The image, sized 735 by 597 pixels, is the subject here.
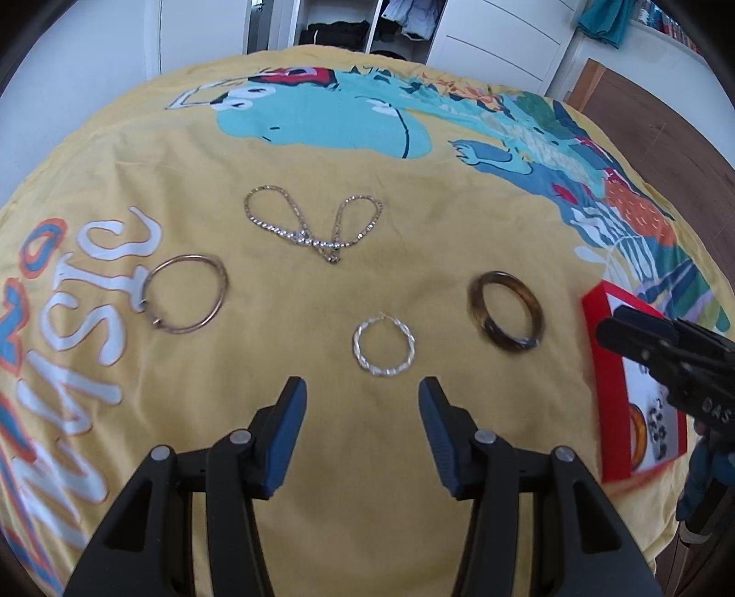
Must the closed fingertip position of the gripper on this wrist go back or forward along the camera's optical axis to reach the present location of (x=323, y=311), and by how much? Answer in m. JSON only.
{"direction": "forward", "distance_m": 0.051}

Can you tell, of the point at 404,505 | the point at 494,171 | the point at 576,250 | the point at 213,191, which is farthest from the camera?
the point at 494,171

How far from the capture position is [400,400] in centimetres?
16.1

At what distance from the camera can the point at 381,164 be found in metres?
0.28

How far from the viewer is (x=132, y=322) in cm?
14.5

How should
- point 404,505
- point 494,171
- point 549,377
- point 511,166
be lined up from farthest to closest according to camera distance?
point 511,166 → point 494,171 → point 549,377 → point 404,505

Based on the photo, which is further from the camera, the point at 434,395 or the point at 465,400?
the point at 465,400

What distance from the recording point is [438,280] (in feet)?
0.70

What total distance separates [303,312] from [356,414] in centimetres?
7.2

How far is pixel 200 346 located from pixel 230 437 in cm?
10.2

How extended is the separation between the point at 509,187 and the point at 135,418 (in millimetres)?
448

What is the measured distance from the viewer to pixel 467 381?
0.571 feet

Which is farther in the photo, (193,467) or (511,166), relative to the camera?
(511,166)

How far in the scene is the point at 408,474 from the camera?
0.14 m

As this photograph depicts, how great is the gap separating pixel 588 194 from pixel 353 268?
1.851ft

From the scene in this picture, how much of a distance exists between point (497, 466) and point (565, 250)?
1.075 feet

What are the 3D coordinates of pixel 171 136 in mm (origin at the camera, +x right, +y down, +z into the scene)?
(-254, -229, 254)

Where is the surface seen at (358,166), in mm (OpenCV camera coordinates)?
(-6, -149, 267)

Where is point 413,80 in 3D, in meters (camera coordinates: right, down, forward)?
(0.134, -0.626, 0.572)

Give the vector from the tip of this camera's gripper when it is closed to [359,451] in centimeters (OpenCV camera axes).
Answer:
(-0.2, 4.2, 1.0)

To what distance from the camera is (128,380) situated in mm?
125

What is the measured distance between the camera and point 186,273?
175 millimetres

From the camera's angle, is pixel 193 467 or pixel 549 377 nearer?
pixel 193 467

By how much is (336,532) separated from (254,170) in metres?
0.30

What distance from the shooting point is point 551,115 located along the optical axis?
65.0cm

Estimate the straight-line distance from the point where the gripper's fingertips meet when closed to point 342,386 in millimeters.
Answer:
33

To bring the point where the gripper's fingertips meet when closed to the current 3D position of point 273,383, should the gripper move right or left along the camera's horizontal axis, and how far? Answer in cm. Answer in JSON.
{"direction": "left", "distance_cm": 5.2}
